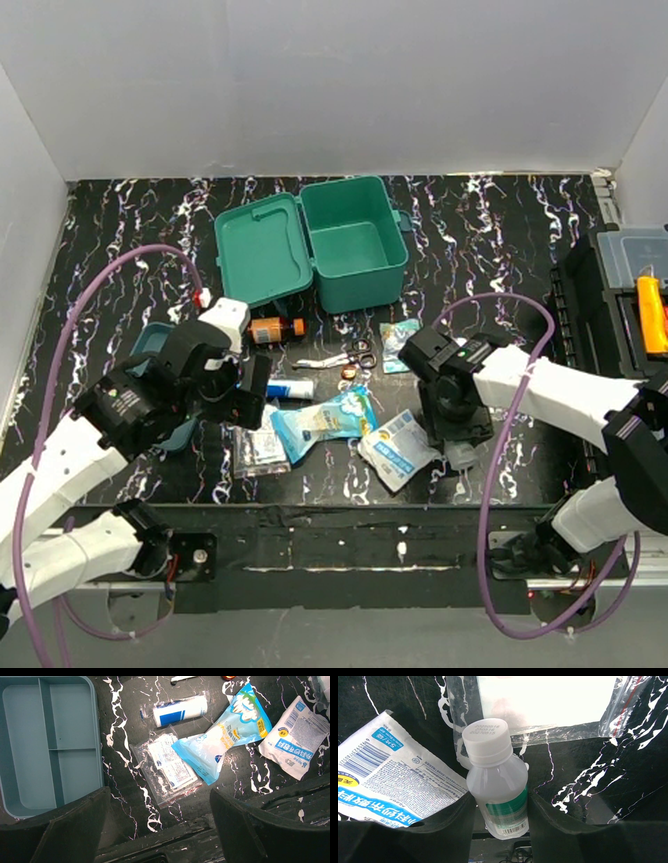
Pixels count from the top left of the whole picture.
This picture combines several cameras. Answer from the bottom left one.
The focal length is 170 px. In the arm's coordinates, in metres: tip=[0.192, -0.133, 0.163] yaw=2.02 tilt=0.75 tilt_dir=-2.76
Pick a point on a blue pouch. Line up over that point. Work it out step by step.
Blue pouch: pixel (226, 739)
Where the gripper would land: (154, 771)
Gap right in the picture ~ 0.110 m
Gap up in the picture ~ 0.053 m
Picture right, in the arm's axes = (cos(yaw), sin(yaw)) = (cos(2.02), sin(2.02)) = (-0.434, 0.901)
Picture up, in the arm's axes = (-sin(yaw), cos(yaw)) = (-0.901, -0.434)
Move = gap right * picture right + gap up * picture up = 0.110 * (-0.434, 0.901) + 0.053 * (-0.901, -0.434) = (-0.095, 0.076) m
New position = tip + move = (0.192, -0.133) + (-0.095, 0.076) = (0.097, -0.057) m
Length of the move = sqrt((-0.095)**2 + 0.076**2) = 0.122 m
Lined up to begin with (within 0.02 m)? 0.122 >= 0.02, so no
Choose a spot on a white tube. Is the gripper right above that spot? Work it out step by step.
White tube: pixel (181, 710)
Where the gripper would land: (154, 771)
Gap right in the picture ~ 0.039 m
Gap up in the picture ~ 0.095 m
Picture right, in the arm's axes = (cos(yaw), sin(yaw)) = (cos(2.02), sin(2.02)) = (-0.434, 0.901)
Picture up, in the arm's axes = (-sin(yaw), cos(yaw)) = (-0.901, -0.434)
Move = gap right * picture right + gap up * picture up = 0.039 * (-0.434, 0.901) + 0.095 * (-0.901, -0.434) = (-0.103, -0.006) m
New position = tip + move = (0.192, -0.133) + (-0.103, -0.006) = (0.089, -0.139) m
Length of the move = sqrt((-0.103)**2 + (-0.006)**2) = 0.103 m
Lined up (within 0.02 m)? 0.103 >= 0.02, so no
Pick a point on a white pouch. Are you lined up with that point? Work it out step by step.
White pouch: pixel (297, 740)
Where the gripper would land: (154, 771)
Gap right in the picture ~ 0.244 m
Gap up in the picture ~ 0.053 m
Picture right, in the arm's axes = (cos(yaw), sin(yaw)) = (cos(2.02), sin(2.02)) = (-0.434, 0.901)
Picture up, in the arm's axes = (-sin(yaw), cos(yaw)) = (-0.901, -0.434)
Move = gap right * picture right + gap up * picture up = 0.244 * (-0.434, 0.901) + 0.053 * (-0.901, -0.434) = (-0.154, 0.197) m
New position = tip + move = (0.192, -0.133) + (-0.154, 0.197) = (0.038, 0.064) m
Length of the move = sqrt((-0.154)**2 + 0.197**2) = 0.250 m
Lined up (within 0.02 m)? 0.250 >= 0.02, so no
